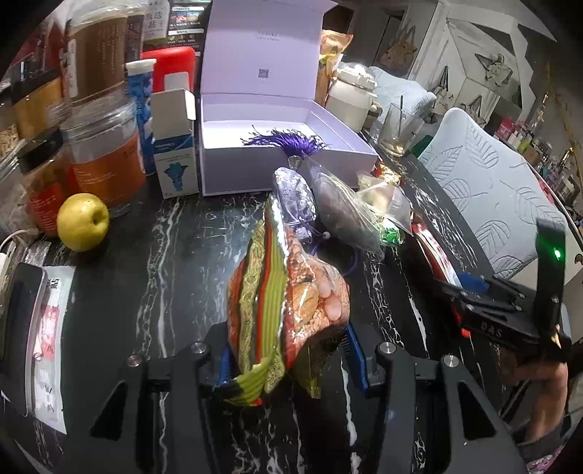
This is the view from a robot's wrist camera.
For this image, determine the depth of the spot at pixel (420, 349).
17.0 centimetres
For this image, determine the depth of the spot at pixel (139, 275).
15.6 centimetres
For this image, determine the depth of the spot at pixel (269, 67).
31.3 centimetres
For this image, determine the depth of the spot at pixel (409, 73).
133.9 centimetres
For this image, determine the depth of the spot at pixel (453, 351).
17.3 centimetres
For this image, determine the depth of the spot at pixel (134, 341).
12.4 centimetres
